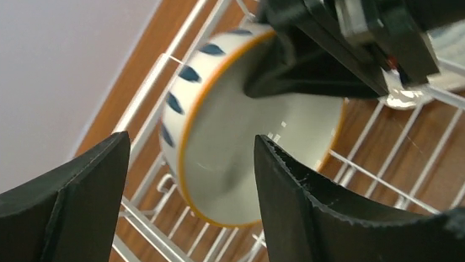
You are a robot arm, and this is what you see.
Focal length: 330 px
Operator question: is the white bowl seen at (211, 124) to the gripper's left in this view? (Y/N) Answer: N.
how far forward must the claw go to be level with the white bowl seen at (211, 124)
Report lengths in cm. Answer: About 3.0 centimetres.
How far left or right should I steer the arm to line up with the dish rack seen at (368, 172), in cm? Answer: 16.5 centimetres right.
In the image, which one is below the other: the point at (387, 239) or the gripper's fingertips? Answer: The point at (387, 239).
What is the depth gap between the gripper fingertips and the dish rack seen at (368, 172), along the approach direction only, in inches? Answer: About 2.7 inches.
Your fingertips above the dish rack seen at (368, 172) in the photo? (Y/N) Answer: Y.
